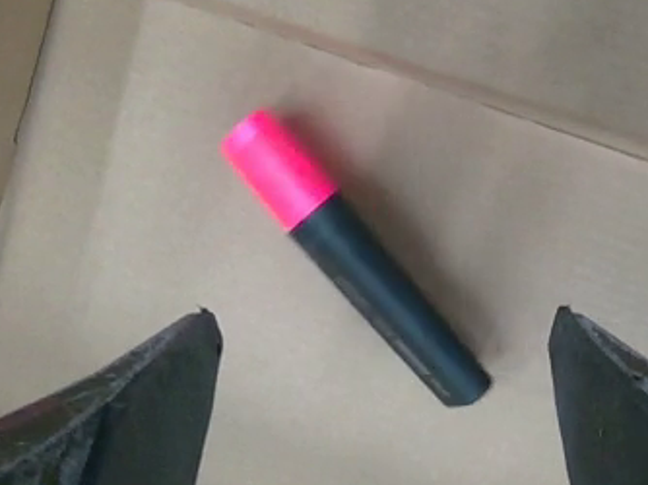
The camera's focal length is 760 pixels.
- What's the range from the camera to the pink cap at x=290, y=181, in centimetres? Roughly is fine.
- Depth: 22 cm.
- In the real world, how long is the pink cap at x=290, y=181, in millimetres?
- It's 32 mm long.
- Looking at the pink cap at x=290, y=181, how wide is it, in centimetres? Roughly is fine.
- My estimate is 2 cm.
